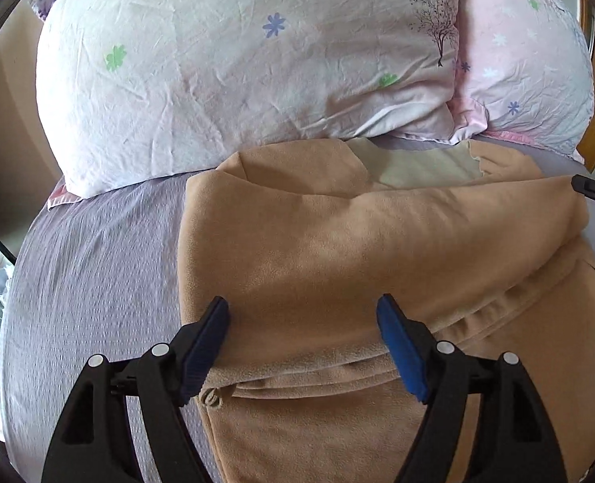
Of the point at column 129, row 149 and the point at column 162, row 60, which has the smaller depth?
It looks like the point at column 162, row 60 is nearer.

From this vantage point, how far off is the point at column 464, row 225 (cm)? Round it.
14 cm, roughly.

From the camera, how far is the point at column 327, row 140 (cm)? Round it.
Estimated at 21 cm.

